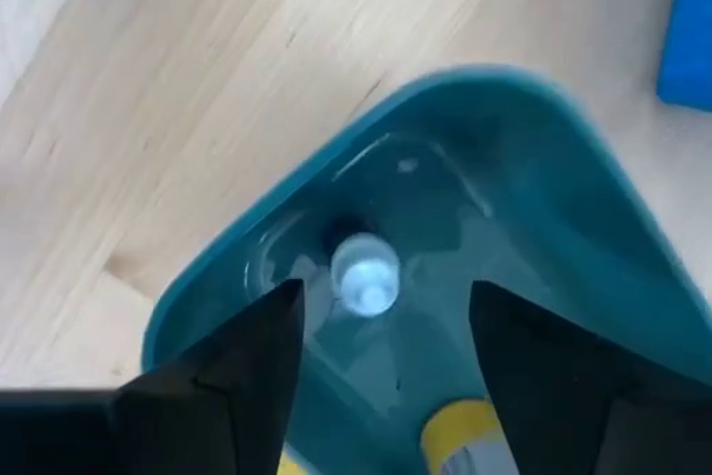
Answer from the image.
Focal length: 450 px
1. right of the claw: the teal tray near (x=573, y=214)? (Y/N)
Y.
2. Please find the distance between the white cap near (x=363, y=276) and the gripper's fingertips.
About 1.1 centimetres.
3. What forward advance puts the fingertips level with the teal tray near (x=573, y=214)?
About 1.2 centimetres.
